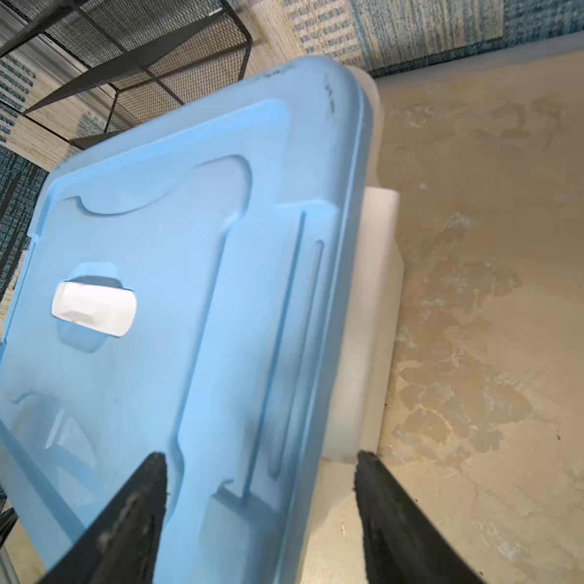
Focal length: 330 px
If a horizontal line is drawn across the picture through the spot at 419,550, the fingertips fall above it.
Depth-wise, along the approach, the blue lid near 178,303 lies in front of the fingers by 3.0 in.
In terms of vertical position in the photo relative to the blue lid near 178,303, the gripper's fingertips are further down.
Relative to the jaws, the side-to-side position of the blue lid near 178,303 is 1.5 in to the left.
